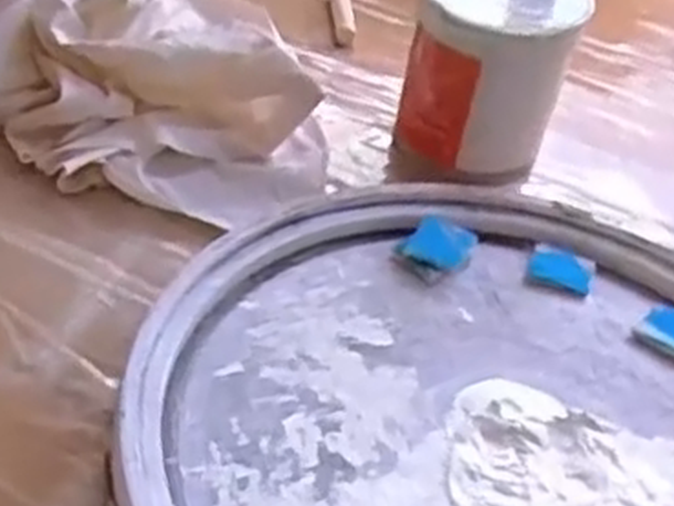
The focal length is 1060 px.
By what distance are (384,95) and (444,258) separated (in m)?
0.166

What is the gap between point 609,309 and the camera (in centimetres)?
49.3

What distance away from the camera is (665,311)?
0.499m

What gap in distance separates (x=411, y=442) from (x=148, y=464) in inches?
4.12

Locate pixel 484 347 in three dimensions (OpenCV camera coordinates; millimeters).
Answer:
(62, 41, 466)

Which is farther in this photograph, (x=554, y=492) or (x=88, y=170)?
(x=88, y=170)

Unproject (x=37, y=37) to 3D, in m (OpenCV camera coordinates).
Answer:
(-0.163, -0.118, 0.567)

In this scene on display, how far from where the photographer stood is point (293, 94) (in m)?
0.564

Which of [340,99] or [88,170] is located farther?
[340,99]

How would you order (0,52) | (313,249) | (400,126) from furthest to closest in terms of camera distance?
(400,126) → (0,52) → (313,249)

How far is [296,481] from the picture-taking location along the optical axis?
0.391 metres

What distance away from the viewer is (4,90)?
0.552 m

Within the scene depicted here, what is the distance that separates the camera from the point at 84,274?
1.584ft

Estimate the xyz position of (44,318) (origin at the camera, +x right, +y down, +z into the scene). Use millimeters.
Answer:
(-129, 29, 459)

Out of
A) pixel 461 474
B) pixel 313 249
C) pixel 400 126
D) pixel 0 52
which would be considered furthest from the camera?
pixel 400 126

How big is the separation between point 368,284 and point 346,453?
9.8 centimetres

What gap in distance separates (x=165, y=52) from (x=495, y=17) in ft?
0.540

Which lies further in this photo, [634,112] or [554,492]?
[634,112]

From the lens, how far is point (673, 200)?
2.034 ft

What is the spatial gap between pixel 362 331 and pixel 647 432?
119mm

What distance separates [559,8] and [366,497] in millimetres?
280

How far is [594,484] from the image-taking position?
0.416 meters

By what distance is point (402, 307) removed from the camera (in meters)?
0.473
